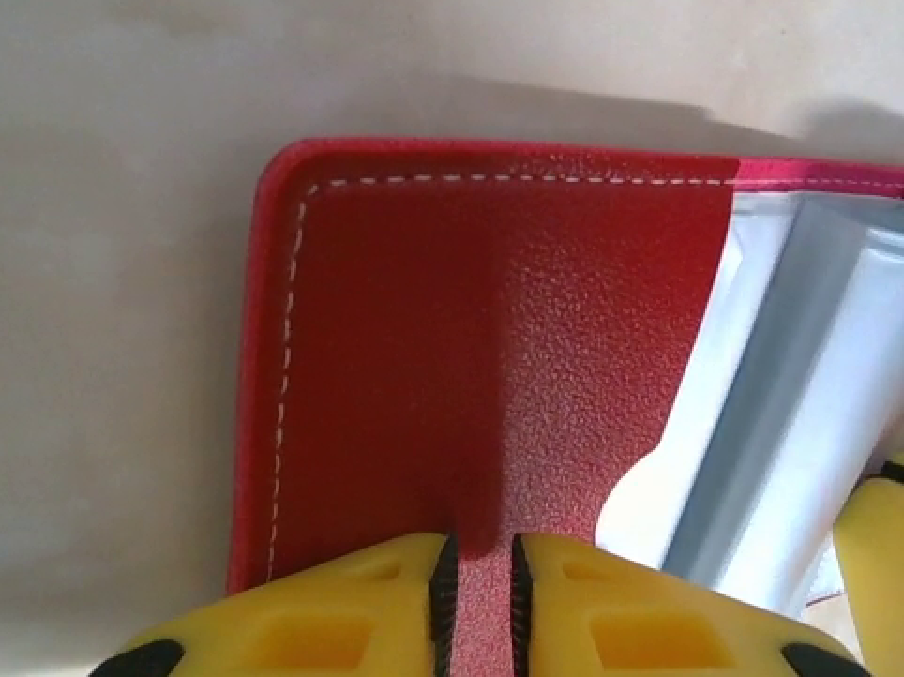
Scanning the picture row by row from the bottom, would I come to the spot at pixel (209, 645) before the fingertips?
Yes.
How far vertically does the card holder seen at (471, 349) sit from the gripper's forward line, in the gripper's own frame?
3 cm up in the wrist view.
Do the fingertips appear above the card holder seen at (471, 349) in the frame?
No.
